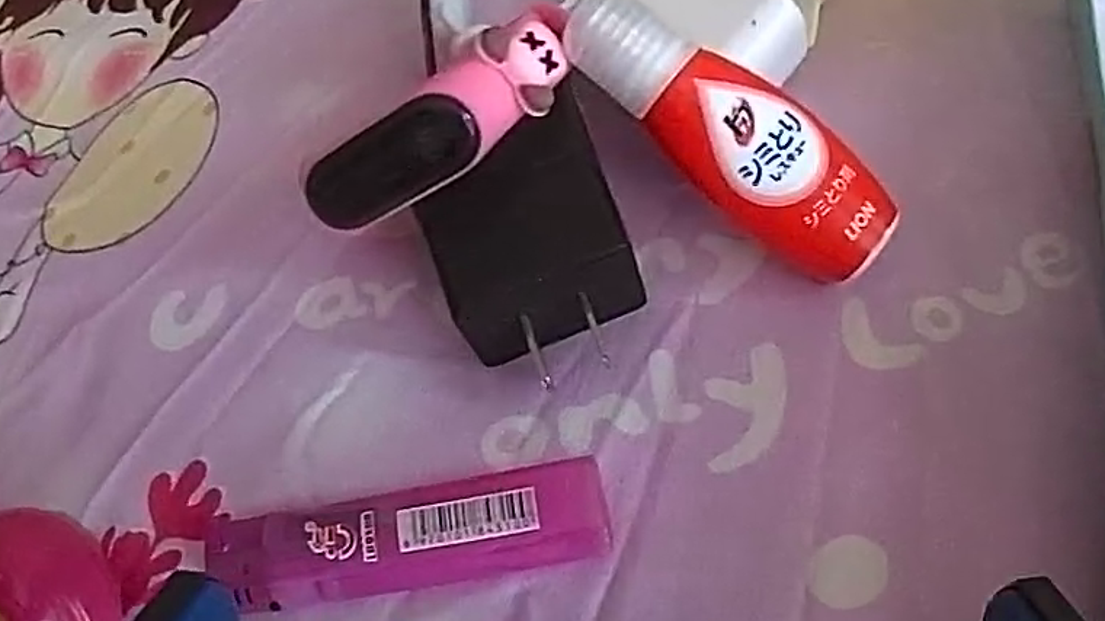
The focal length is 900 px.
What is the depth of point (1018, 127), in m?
0.193
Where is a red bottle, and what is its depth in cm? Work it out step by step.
Position in the image: (743, 141)
Endpoints: (580, 4), (876, 254)
Size in pixels = sqrt((876 - 580)**2 + (254 - 4)**2) = 387 px
Physical size ~ 7.5 cm
Depth = focal length * physical size / size in pixels = 900 * 7.5 / 387 = 17.4 cm
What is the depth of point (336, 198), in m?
0.175
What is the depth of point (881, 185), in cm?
17.3
